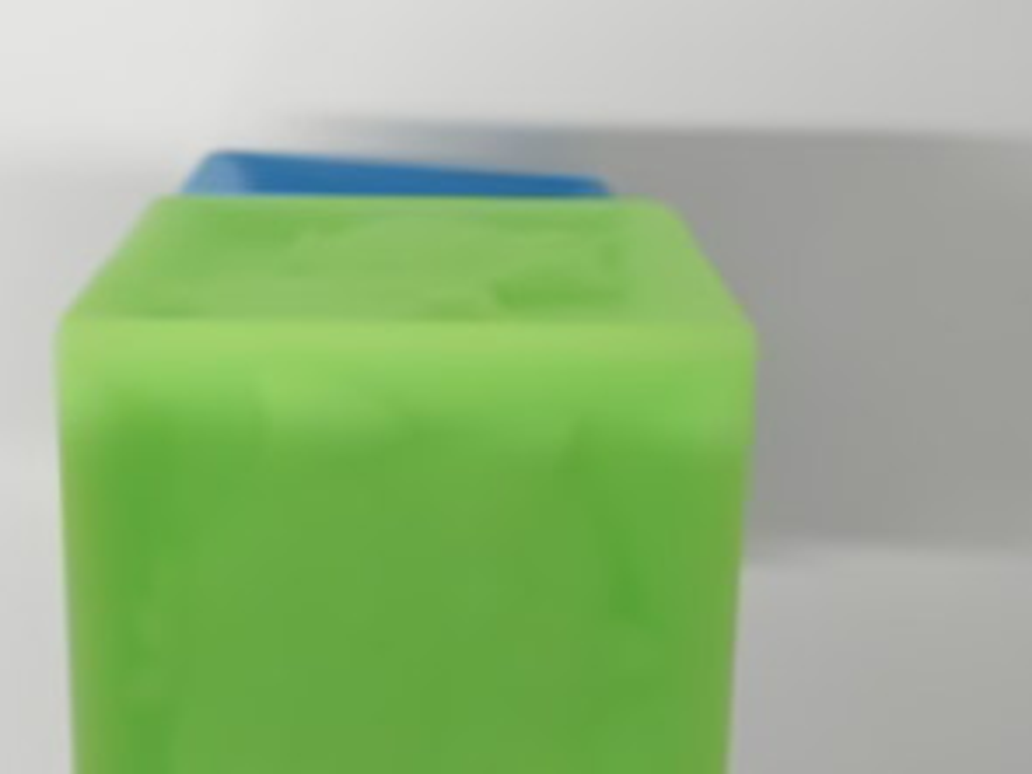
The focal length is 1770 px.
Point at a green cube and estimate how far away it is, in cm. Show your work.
Pixel: (404, 457)
Edges: (68, 568), (736, 577)
Apparent span = sqrt((736 - 68)^2 + (577 - 568)^2) = 668 px
Physical span ≈ 5.2 cm
Distance = focal length * physical span / apparent span = 1770 * 5.2 / 668 = 13.8 cm
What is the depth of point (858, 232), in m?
0.237
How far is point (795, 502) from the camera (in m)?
0.248
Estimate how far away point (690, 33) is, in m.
0.230
